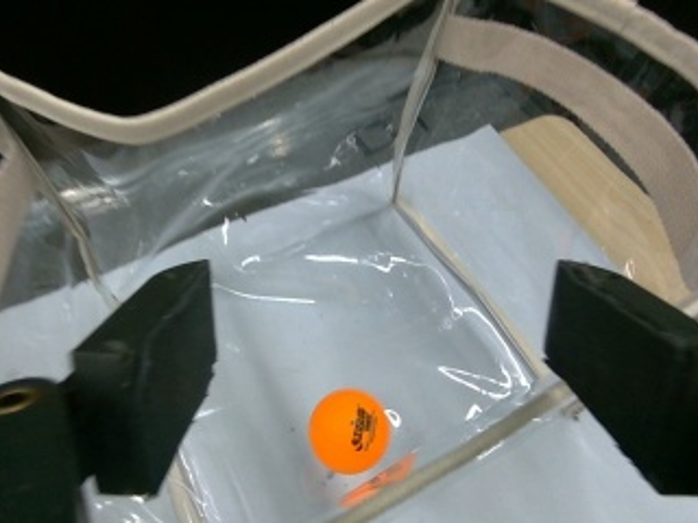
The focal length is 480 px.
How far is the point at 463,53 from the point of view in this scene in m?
0.248

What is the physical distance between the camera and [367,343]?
0.332 metres

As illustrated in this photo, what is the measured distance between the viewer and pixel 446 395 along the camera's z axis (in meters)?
0.317

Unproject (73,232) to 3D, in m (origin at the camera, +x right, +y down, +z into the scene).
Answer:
(-0.145, -0.016, 0.246)

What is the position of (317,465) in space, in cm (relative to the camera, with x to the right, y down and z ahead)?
(-2.0, 12.6, 29.3)

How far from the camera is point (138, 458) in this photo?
0.067m

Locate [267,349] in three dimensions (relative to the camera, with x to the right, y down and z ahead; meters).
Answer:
(-0.056, 0.061, 0.328)

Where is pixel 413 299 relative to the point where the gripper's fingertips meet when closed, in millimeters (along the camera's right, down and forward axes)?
(40, 22, 237)

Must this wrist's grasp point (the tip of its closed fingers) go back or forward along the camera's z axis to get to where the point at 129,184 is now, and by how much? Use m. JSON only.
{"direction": "forward", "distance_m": 0.120}

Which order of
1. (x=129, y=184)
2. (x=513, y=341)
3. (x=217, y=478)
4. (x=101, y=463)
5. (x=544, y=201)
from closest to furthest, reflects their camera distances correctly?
(x=101, y=463) < (x=129, y=184) < (x=217, y=478) < (x=513, y=341) < (x=544, y=201)

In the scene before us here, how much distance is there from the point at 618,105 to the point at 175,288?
22.8 cm

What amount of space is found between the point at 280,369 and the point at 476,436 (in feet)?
0.764

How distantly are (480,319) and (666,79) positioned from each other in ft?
0.626

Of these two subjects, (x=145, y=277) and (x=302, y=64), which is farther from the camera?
(x=145, y=277)

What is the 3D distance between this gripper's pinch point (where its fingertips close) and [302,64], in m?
0.106

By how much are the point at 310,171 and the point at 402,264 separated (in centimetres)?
9.9

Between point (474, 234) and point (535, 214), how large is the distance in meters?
0.059

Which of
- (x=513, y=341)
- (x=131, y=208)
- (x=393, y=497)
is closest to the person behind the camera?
(x=393, y=497)

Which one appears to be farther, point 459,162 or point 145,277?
point 459,162

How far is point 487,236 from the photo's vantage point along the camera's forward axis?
38.0 centimetres

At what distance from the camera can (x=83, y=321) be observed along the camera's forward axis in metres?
0.332

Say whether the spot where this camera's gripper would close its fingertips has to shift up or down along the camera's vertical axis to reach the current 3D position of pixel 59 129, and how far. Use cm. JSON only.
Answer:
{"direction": "up", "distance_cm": 5.9}

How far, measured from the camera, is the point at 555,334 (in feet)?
0.317

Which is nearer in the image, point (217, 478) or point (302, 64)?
point (302, 64)

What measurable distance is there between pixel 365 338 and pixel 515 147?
238mm

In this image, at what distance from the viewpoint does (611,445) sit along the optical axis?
0.306m

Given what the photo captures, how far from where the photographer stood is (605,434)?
1.014 feet
